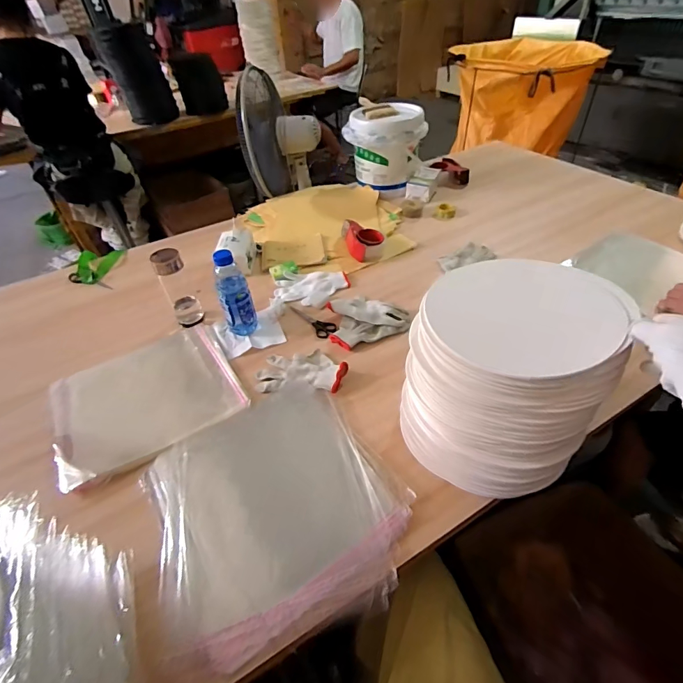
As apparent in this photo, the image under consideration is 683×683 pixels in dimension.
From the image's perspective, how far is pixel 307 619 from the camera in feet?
1.68

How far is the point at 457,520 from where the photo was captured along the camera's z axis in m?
0.59

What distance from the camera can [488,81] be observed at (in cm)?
208.5

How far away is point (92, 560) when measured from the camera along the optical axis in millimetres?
518

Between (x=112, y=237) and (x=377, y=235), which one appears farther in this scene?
(x=112, y=237)

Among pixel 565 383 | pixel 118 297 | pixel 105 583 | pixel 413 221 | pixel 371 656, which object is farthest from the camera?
pixel 413 221

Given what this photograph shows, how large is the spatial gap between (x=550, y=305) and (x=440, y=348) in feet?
0.55

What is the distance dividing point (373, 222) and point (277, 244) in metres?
0.31

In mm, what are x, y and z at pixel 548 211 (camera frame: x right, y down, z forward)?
(651, -409, 1230)

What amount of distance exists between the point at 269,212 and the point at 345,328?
0.60m

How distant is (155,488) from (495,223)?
3.770 ft

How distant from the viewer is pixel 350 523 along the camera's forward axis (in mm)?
590

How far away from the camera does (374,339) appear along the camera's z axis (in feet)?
2.85

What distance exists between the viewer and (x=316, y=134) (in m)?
1.36

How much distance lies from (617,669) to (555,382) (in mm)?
916

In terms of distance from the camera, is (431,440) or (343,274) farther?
(343,274)

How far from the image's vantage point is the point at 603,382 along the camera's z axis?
0.47 meters

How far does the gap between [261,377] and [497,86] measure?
7.167 feet

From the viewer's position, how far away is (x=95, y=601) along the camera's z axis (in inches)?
19.14

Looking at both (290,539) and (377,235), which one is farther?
(377,235)

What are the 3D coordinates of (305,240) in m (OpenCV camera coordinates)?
(-0.106, -0.301, 1.158)

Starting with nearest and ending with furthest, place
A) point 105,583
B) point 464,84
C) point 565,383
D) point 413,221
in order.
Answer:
point 565,383 → point 105,583 → point 413,221 → point 464,84

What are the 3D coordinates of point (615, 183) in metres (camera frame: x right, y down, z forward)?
(0.891, -0.514, 1.271)
